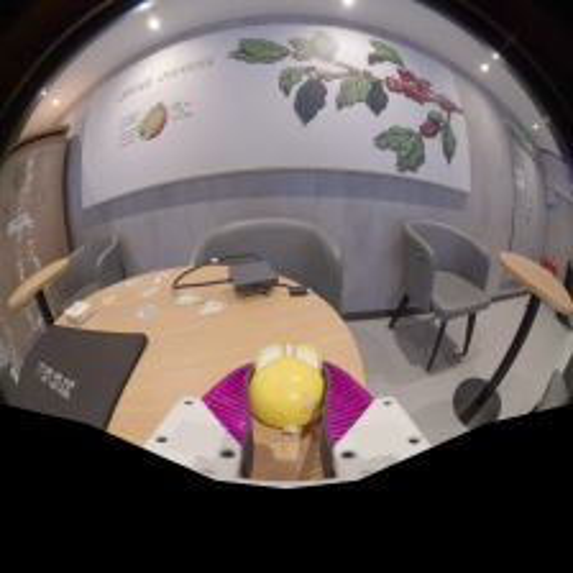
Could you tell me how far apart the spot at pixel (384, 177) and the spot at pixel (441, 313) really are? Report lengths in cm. 85.9 centimetres.
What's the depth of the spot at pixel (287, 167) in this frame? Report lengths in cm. 111.8 centimetres.
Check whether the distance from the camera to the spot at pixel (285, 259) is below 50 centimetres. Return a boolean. False
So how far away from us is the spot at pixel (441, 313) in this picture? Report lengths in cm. 95.5 centimetres.
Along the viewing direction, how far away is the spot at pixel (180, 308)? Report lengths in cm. 32.3 centimetres.
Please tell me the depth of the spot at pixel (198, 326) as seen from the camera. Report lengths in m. 0.281 metres.
